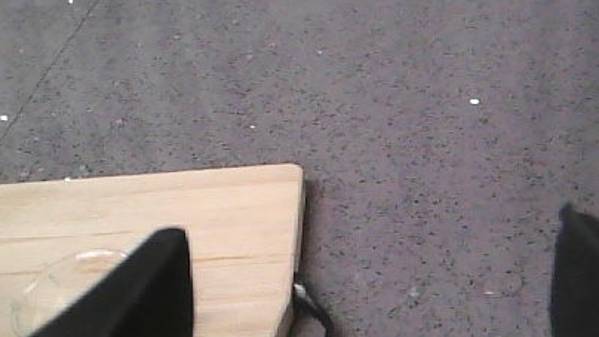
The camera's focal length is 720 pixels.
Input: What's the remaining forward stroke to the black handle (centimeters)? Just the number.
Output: 19.6
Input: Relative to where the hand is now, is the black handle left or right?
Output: left
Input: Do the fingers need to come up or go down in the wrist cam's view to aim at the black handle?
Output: down
